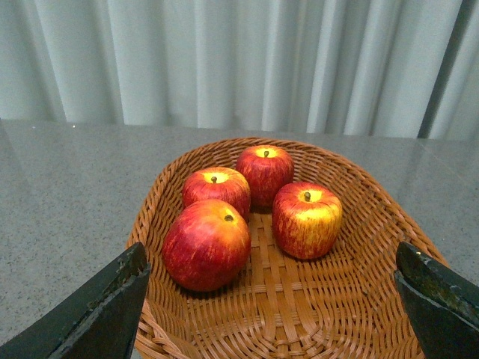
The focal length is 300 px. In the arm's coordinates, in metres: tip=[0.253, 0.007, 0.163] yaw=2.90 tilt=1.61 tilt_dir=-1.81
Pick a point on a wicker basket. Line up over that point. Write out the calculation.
Wicker basket: pixel (333, 306)
Spot straight below the gripper: below the picture
Gap right in the picture ~ 0.075 m
Gap up in the picture ~ 0.094 m
Picture right, in the arm's axes = (cos(yaw), sin(yaw)) = (cos(2.90), sin(2.90)) = (-0.971, 0.239)
Picture up, in the arm's axes = (-sin(yaw), cos(yaw)) = (-0.239, -0.971)
Move = gap right * picture right + gap up * picture up = 0.075 * (-0.971, 0.239) + 0.094 * (-0.239, -0.971) = (-0.095, -0.073) m
Target = tip + move = (0.253, 0.007) + (-0.095, -0.073) = (0.158, -0.066) m
Distance to move = sqrt((-0.095)**2 + (-0.073)**2) = 0.120 m
Lined up before moving (within 0.02 m)? 0.120 >= 0.02, so no
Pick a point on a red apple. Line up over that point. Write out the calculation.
Red apple: pixel (223, 183)
Spot straight below the gripper: below the picture
Gap right in the picture ~ -0.023 m
Gap up in the picture ~ 0.182 m
Picture right, in the arm's axes = (cos(yaw), sin(yaw)) = (cos(2.90), sin(2.90)) = (-0.971, 0.239)
Picture up, in the arm's axes = (-sin(yaw), cos(yaw)) = (-0.239, -0.971)
Move = gap right * picture right + gap up * picture up = -0.023 * (-0.971, 0.239) + 0.182 * (-0.239, -0.971) = (-0.021, -0.182) m
Target = tip + move = (0.253, 0.007) + (-0.021, -0.182) = (0.232, -0.175) m
Distance to move = sqrt((-0.021)**2 + (-0.182)**2) = 0.183 m
Lined up before moving (within 0.02 m)? 0.183 >= 0.02, so no
